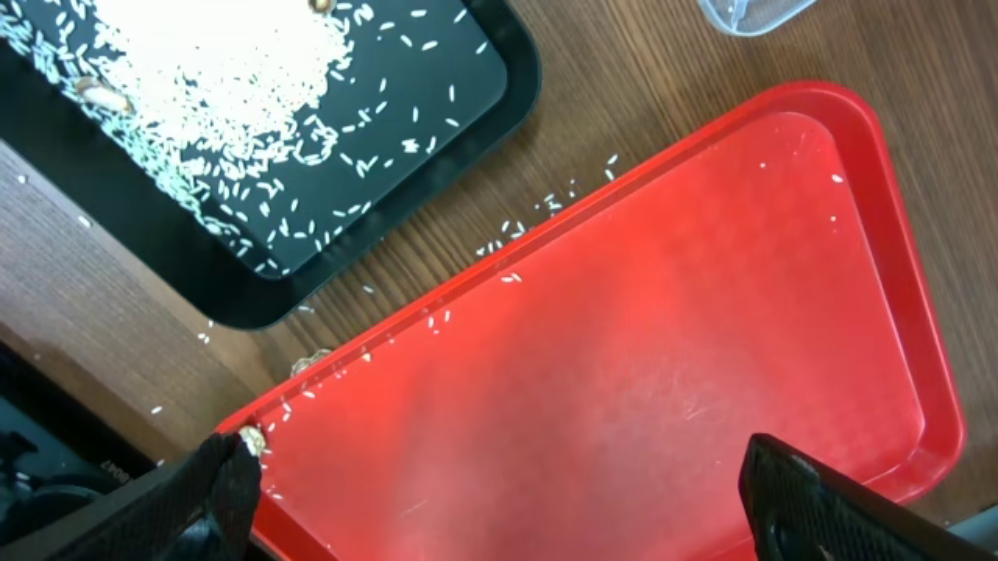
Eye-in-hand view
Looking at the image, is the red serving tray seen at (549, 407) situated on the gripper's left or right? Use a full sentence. Measured against the claw, the red serving tray seen at (549, 407) lies right.
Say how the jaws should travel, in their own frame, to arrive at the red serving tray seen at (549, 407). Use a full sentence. Go 3.0 cm to the right, 13.0 cm down and 16.9 cm forward.
